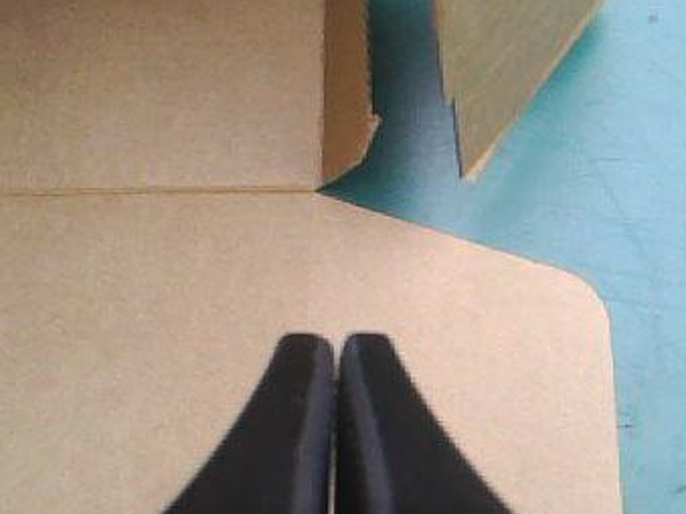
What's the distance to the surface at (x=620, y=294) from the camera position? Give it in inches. 13.1
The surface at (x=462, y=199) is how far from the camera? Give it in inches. 13.6
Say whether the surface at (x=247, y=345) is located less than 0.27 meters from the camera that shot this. No
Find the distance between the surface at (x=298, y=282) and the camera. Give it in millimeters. 343
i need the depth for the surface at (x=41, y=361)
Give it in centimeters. 34.4
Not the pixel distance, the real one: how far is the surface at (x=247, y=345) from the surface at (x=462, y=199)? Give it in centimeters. 8.8
